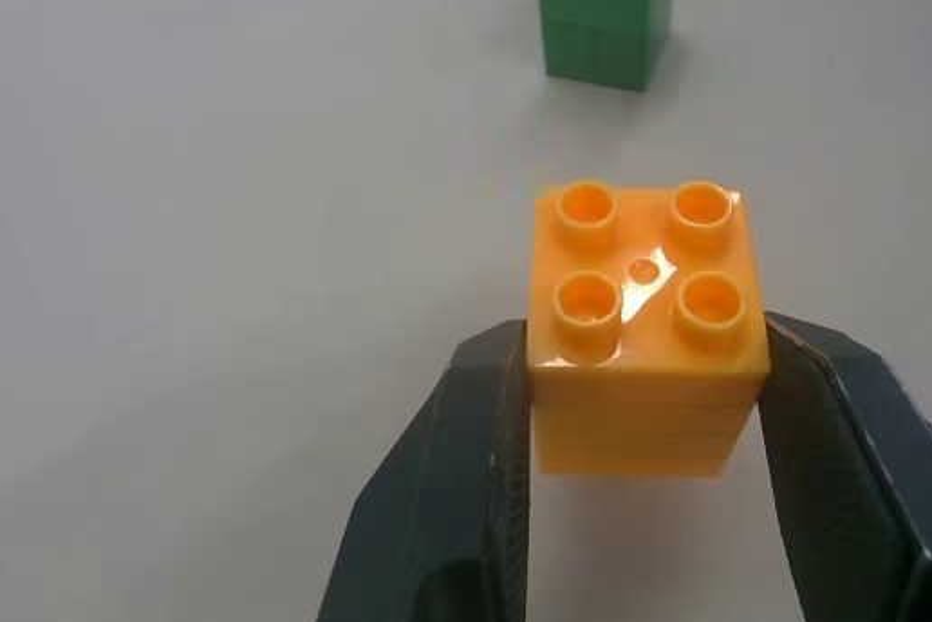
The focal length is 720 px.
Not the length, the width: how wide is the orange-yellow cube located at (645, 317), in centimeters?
3.1 centimeters
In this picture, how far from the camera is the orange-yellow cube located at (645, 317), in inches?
It's 3.7 inches away.
